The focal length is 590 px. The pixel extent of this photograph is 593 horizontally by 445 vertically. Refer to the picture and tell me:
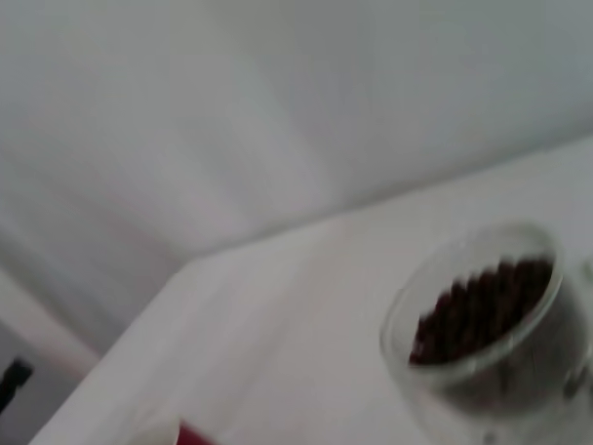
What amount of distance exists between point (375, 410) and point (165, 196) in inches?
20.54

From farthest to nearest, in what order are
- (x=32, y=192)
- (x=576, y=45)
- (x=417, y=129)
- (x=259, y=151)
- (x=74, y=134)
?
(x=32, y=192), (x=74, y=134), (x=259, y=151), (x=417, y=129), (x=576, y=45)

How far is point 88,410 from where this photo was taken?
71.3 centimetres

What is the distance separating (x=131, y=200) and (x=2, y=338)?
3.008ft

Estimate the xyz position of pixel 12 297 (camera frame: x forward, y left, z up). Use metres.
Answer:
(1.530, 0.727, -0.191)

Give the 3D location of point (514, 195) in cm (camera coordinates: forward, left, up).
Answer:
(43.7, -16.1, 2.0)

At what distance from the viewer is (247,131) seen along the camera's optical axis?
24.84 inches

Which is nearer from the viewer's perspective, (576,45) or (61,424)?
(576,45)

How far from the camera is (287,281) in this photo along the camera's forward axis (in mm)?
599

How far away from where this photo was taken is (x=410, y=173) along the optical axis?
1.820ft

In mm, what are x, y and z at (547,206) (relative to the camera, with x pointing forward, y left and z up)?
(401, -170, 11)

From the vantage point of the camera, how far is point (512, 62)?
16.88 inches

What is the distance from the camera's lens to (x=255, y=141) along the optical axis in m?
0.64

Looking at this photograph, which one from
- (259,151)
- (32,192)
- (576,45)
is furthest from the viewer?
(32,192)

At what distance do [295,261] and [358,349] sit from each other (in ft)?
0.67

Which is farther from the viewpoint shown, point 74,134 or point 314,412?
point 74,134

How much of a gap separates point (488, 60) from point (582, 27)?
0.07 meters

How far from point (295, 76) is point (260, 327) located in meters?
0.24

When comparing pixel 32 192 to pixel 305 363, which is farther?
pixel 32 192

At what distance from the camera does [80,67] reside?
27.57 inches

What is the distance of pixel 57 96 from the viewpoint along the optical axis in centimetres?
76.8

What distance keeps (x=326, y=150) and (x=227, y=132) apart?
123 mm

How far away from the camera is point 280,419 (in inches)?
17.03
